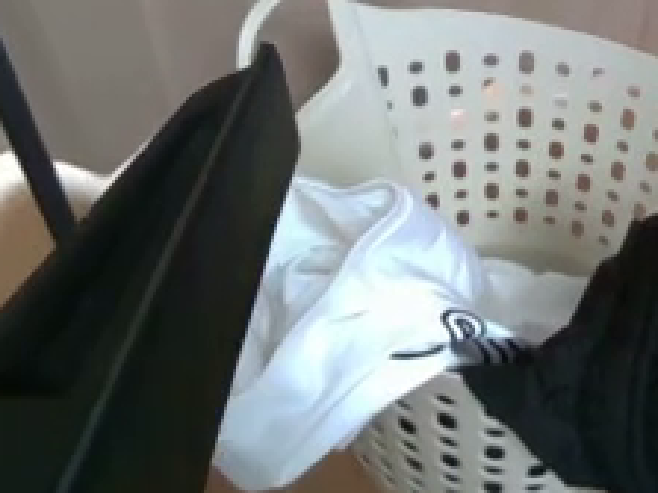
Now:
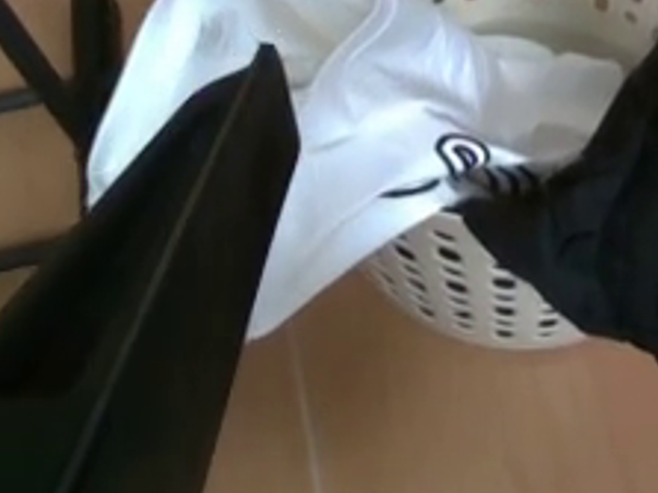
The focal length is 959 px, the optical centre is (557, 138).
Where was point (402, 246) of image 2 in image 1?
[405, 417]
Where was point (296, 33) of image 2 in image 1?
[325, 229]
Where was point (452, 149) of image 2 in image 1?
[454, 320]
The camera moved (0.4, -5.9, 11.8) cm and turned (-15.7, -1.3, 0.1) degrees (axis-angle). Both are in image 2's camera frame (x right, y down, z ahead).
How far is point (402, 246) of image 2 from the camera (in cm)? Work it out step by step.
In image 1: (405, 417)
Lens distortion: small
With the camera's turn undone = (405, 417) rotated by (15.7, 1.3, -0.1) degrees = (433, 147)
Parallax in y = 147 - 246 = -99 px
Pixels from centre = 147 - 138 = 9 px
Depth = (focal length × move down - pixels from centre × move ahead) / parallax = (959 × (-5.9) - 9 × 11.8) / (-99) = (-5658.1 - 106.2) / (-99) = -5764.3 / (-99) = 58.2 cm
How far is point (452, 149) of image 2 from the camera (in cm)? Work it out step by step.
In image 1: (454, 320)
Lens distortion: small
With the camera's turn undone = (454, 320) rotated by (15.7, 1.3, -0.1) degrees = (477, 55)
Parallax in y = 55 - 149 = -94 px
Pixels from centre = 55 - 138 = -83 px
Depth = (focal length × move down - pixels from centre × move ahead) / parallax = (959 × (-5.9) - (-83) × 11.8) / (-94) = (-5658.1 - (-979.4)) / (-94) = -4678.7 / (-94) = 49.8 cm
